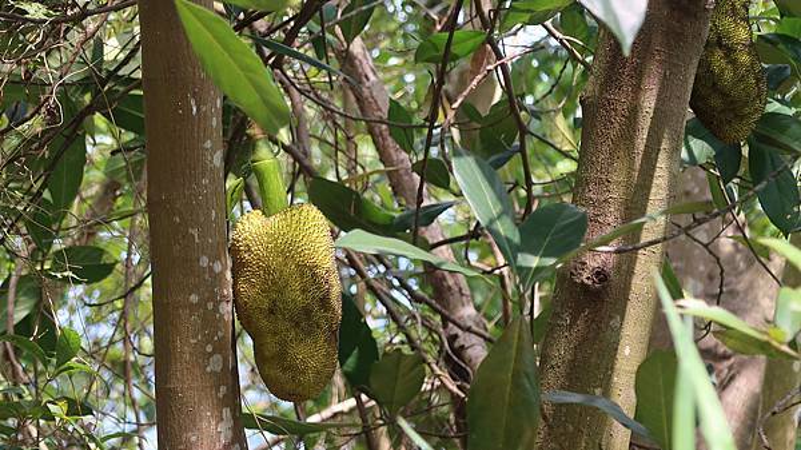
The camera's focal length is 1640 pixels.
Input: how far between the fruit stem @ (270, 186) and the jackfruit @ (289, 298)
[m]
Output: They're about 0.251 m apart.
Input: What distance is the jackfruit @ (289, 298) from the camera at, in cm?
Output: 255.9 cm.
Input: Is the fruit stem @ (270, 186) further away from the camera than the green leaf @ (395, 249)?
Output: yes
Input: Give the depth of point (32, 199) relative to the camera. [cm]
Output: Roughly 317.4 cm from the viewpoint.
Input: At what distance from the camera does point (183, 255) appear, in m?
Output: That's 2.356 m.
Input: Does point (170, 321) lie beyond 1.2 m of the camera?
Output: yes
